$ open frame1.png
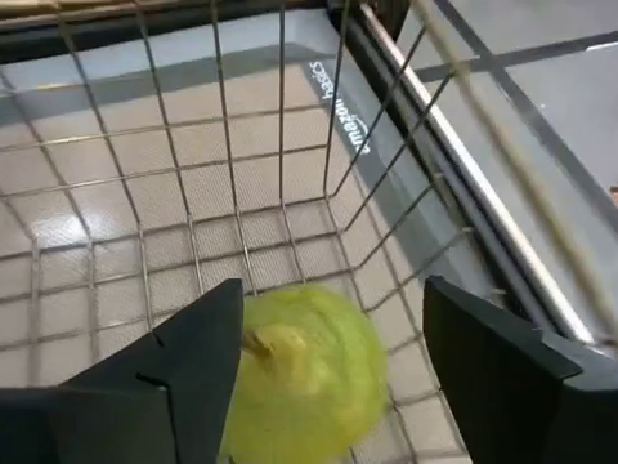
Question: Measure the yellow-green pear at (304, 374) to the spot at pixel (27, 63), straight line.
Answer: 28.3 cm

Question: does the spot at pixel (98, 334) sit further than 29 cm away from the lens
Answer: No

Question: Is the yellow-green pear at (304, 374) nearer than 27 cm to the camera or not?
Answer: Yes

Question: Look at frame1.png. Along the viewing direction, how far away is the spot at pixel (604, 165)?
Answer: 142.7 cm

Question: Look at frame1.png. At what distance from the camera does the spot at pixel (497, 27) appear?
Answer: 169.9 cm

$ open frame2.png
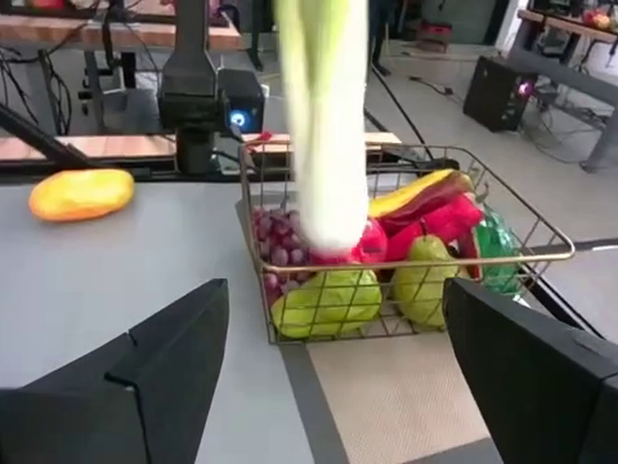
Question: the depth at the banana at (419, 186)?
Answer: 48.9 cm

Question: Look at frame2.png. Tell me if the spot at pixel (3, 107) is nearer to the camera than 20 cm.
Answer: No

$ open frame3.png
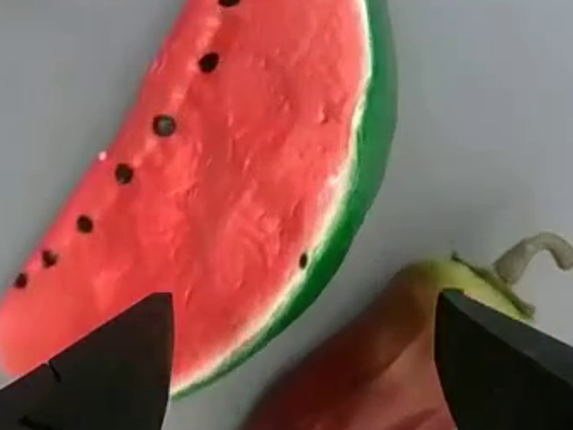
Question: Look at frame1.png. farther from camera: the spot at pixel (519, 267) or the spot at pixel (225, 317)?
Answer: The spot at pixel (519, 267)

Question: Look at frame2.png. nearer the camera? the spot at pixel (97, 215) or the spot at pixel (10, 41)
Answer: The spot at pixel (97, 215)

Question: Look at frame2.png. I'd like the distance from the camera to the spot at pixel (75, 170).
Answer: 54.2 cm

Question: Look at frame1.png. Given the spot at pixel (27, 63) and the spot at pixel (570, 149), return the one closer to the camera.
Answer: The spot at pixel (27, 63)

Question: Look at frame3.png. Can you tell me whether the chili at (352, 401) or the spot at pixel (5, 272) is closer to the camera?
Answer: The chili at (352, 401)

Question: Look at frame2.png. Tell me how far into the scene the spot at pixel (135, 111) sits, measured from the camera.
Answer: 232.8 cm

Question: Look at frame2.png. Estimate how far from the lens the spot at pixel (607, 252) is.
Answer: 205.3 cm

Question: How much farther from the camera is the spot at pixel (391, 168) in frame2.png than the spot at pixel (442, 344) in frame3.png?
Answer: 58.4 cm

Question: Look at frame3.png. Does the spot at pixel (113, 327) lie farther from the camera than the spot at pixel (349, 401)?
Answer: No

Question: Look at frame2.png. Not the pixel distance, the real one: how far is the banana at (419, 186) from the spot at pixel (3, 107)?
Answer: 49.1 cm

